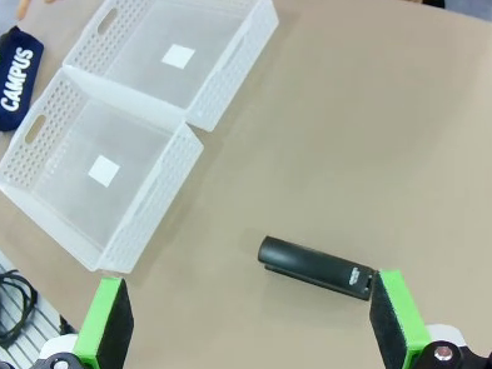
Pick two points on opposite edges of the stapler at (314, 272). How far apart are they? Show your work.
Real size ≈ 3.2 cm
Opposite edges: (311, 283), (321, 252)
Size in the image = sqrt((321 - 311)^2 + (283 - 252)^2) = 33 px
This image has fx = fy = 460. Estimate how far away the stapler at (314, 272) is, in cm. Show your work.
Distance from the camera = focal length * real size / size in the image = 460 * 3.2 / 33 = 44.6 cm
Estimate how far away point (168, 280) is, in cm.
53.2
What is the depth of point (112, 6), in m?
0.708
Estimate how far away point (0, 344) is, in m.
0.749
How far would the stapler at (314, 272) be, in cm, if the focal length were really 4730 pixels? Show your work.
Distance from the camera = focal length * real size / size in the image = 4730 * 3.2 / 33 = 458.7 cm
